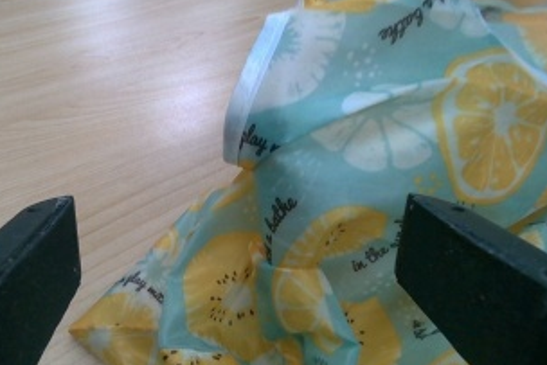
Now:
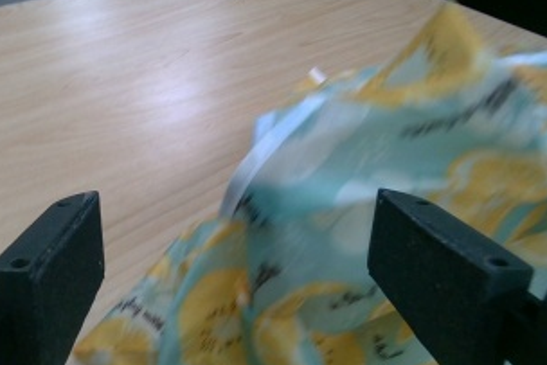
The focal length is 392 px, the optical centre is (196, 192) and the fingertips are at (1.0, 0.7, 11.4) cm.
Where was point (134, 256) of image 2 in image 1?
[139, 234]
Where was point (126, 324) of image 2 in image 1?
[129, 299]
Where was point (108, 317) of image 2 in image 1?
[109, 293]
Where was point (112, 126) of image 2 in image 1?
[121, 104]
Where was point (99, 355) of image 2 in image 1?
[98, 333]
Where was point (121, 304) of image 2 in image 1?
[123, 279]
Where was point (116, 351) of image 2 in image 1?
[116, 329]
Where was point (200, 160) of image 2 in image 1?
[213, 139]
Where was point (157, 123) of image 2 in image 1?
[168, 101]
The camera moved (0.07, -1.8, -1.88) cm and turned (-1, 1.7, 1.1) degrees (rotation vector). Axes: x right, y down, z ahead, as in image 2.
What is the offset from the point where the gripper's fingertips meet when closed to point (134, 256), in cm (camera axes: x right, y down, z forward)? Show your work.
Match in image 1: (139, 234)
Lens distortion: small
With the camera's turn undone = (139, 234) rotated by (1, -1.7, -1.1) degrees = (128, 228)
Disparity in y = 228 - 256 = -28 px
Pixels from centre = 228 - 192 = 36 px
Depth = (focal length · move down - pixels from centre · move ahead) / disparity = (392 · (-1.8) - 36 · (-1.88)) / (-28) = (-705.6 - (-67.68)) / (-28) = -637.92 / (-28) = 22.8 cm
Right of the camera = (x - centre x) · depth / focal length = (134 - 196) · 22.8 / 392 = -3.6 cm
Down from the camera = (y - centre y) · depth / focal length = (256 - 192) · 22.8 / 392 = 3.7 cm
Offset = (right, down, depth) - fingertips = (-3.6, 3.7, 22.8) - (1.0, 0.7, 11.4) = (-4.6, 3.0, 11.4) cm
Between the fingers? no
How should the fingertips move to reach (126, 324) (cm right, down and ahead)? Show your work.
Match in image 1: (129, 299)
Lens distortion: small
With the camera's turn undone = (129, 299) rotated by (1, -1.7, -1.1) degrees = (119, 294)
Disparity in y = 294 - 324 = -30 px
Pixels from centre = 294 - 192 = 102 px
Depth = (focal length · move down - pixels from centre · move ahead) / disparity = (392 · (-1.8) - 102 · (-1.88)) / (-30) = (-705.6 - (-191.76)) / (-30) = -513.84 / (-30) = 17.1 cm
Right of the camera = (x - centre x) · depth / focal length = (126 - 196) · 17.1 / 392 = -3.1 cm
Down from the camera = (y - centre y) · depth / focal length = (324 - 192) · 17.1 / 392 = 5.8 cm
Offset = (right, down, depth) - fingertips = (-3.1, 5.8, 17.1) - (1.0, 0.7, 11.4) = (-4.1, 5.1, 5.7) cm
Between the fingers? no
